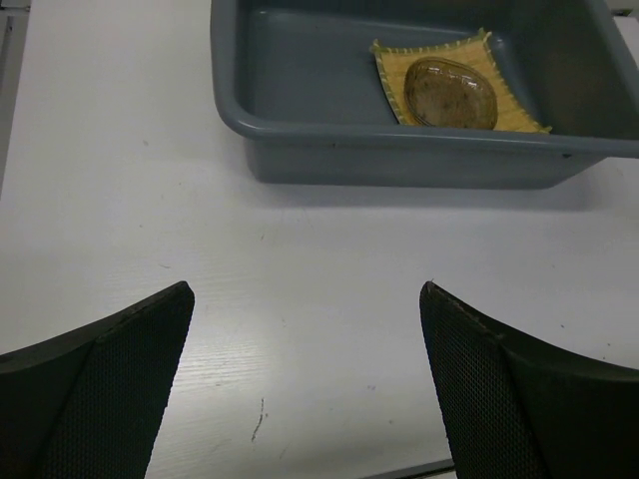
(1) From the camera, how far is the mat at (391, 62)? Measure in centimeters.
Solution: About 58.7 centimeters
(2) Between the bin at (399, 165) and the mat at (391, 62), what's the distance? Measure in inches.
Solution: About 9.0 inches
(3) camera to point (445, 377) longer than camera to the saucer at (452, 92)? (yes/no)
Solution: No
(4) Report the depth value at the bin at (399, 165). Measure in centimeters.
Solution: About 45.1 centimeters
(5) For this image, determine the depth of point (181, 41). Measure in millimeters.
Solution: About 565 millimeters
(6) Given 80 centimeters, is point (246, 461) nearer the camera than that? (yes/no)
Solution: Yes
